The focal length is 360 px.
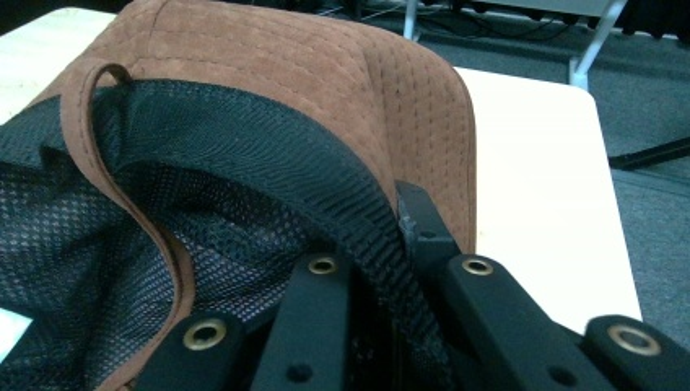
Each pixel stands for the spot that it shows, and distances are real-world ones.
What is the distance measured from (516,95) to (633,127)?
1224mm

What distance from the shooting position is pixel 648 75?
1.510 meters

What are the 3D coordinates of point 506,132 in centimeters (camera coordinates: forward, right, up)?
(36.5, 16.8, 6.4)

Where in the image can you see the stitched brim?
(342,90)

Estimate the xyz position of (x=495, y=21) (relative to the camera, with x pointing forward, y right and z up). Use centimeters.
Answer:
(185.9, 79.9, 91.5)

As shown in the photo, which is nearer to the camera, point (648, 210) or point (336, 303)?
point (336, 303)

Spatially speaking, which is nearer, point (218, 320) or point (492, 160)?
point (218, 320)

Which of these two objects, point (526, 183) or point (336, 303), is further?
point (526, 183)

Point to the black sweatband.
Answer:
(326, 202)

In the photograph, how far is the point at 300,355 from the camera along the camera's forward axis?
2.04 inches

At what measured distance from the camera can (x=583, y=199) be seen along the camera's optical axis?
1.005ft

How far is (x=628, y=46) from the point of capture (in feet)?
5.497

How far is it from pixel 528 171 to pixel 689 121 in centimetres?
149.1

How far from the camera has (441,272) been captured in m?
0.075

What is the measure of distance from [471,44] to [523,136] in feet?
5.127

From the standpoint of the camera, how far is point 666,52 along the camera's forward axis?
163.7 centimetres

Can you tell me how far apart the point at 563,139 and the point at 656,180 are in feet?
3.571

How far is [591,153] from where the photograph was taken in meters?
0.343

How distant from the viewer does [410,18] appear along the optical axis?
1595mm
